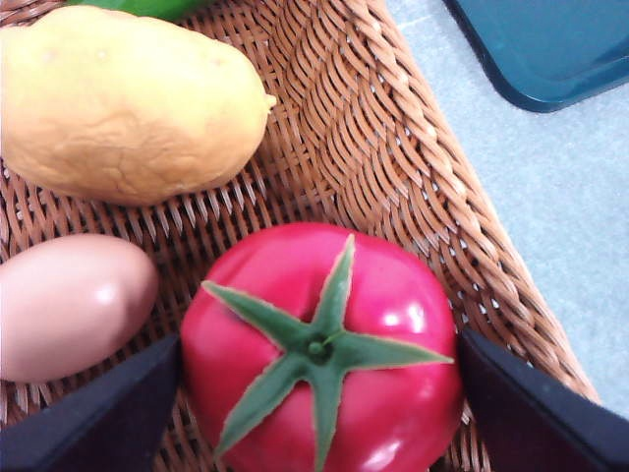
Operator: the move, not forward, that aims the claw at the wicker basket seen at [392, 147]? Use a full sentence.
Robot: Relative to where the gripper currently aims, the wicker basket seen at [392, 147] lies 23 millimetres right and 46 millimetres up.
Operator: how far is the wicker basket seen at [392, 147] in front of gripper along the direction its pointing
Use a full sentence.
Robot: For the fingertips to be even with the wicker basket seen at [392, 147], the arm must advance 50 millimetres.
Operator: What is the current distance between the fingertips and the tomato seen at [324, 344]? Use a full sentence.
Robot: The tomato seen at [324, 344] is located 16 millimetres from the end effector's fingertips.
